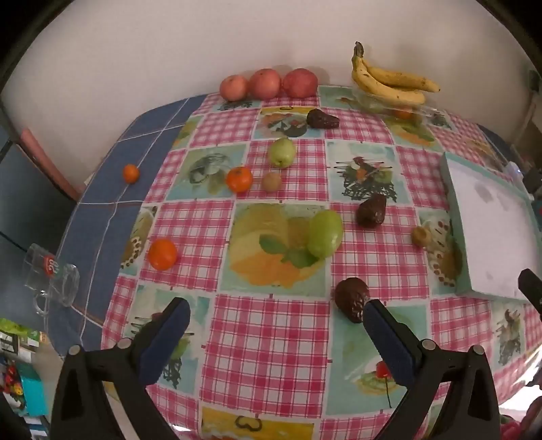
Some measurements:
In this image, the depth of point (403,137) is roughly 0.350 m.
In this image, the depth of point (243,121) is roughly 0.424 m.
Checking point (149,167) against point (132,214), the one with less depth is point (132,214).
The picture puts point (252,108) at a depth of 0.445 m.
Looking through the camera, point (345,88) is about 0.422 m away.
